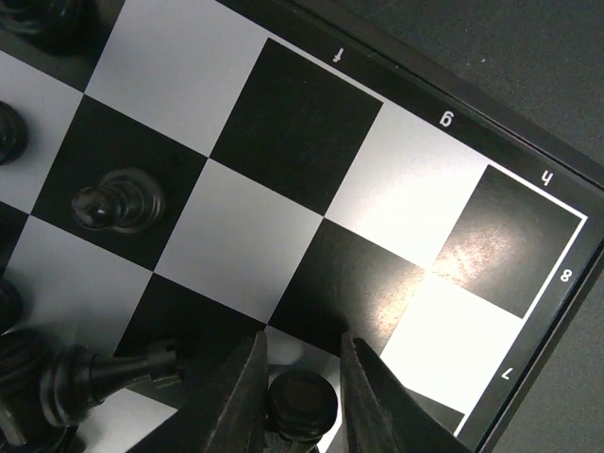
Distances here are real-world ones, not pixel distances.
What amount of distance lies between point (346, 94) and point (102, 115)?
2.27 inches

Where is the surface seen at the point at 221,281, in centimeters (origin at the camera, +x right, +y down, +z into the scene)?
(-2.1, 1.3, 9.3)

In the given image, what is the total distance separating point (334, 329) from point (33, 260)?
7.7 centimetres

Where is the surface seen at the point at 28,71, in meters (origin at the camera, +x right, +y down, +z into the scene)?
(-0.062, -0.036, 0.083)

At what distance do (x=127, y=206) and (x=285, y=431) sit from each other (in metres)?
0.063

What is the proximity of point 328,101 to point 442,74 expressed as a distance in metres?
0.029

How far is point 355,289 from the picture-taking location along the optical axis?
0.316 ft

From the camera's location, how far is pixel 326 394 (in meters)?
0.092

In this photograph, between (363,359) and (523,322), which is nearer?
(363,359)

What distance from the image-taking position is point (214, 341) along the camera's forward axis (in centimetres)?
9.5

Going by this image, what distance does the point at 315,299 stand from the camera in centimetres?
9.6

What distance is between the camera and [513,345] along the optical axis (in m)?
0.103

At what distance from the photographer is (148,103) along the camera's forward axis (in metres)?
0.086

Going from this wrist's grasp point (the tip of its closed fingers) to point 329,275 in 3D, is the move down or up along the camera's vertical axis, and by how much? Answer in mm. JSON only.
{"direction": "up", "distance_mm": 21}

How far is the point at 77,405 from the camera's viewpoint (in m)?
0.079

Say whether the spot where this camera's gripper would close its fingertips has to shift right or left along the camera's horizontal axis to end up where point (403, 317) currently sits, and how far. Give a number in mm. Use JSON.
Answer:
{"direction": "right", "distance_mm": 26}

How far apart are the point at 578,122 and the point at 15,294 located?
0.162 m

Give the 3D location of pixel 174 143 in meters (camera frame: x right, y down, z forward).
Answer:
(-0.031, -0.020, 0.087)

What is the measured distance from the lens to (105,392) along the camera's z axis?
0.273ft

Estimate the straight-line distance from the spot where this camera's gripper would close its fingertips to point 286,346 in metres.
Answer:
0.006

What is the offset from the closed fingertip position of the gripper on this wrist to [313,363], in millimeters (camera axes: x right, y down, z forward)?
(2, 3, 3)

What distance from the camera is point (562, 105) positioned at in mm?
110

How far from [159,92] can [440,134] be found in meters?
0.069
